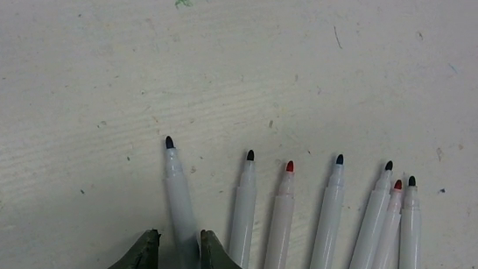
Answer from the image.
Question: Relative to the hand, does the pen at pixel (329, 221) fall on the left or right?
Answer: Right

Question: Looking down the gripper's axis, how far ahead of the tips is the pen at pixel (329, 221)?
Answer: 1.5 cm

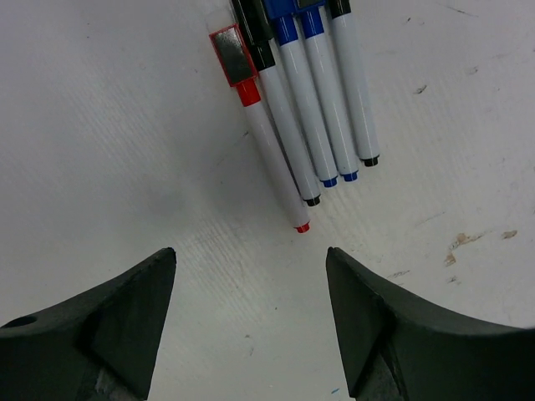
Question: Relative to the hand, does the blue pen at pixel (299, 81) fall on the left or right?
Answer: Right

Question: Looking down the gripper's axis, how far ahead of the tips is the blue pen at pixel (299, 81)?
Answer: 6.5 cm

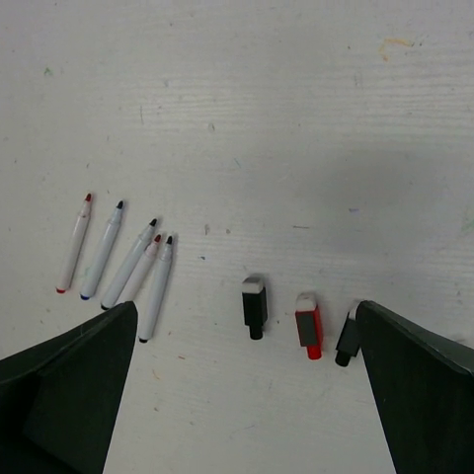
Question: Relative to the hand, does the thin white pen at pixel (146, 325) fall on the left or right?
Answer: Left

Question: Looking down the gripper's axis, how far ahead of the tips is the thin white pen at pixel (146, 325)?
Answer: 5.4 cm

